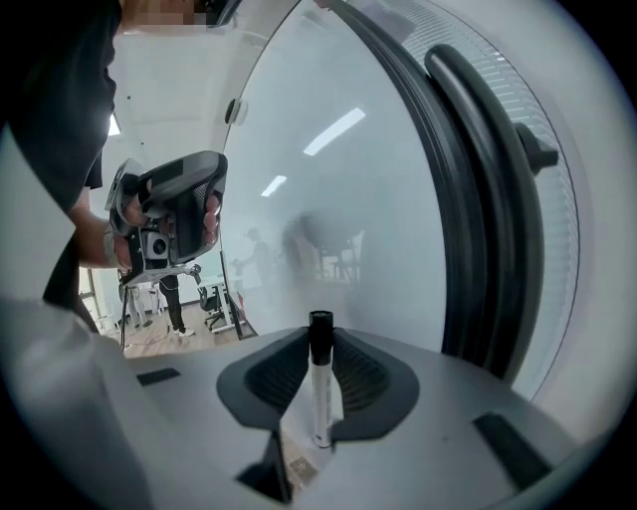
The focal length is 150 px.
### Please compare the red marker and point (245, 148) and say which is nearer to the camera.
I can't spot any red marker.

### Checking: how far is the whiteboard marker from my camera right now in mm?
I'd estimate 105 mm.

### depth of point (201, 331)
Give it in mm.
The camera is 2154 mm from point (201, 331).

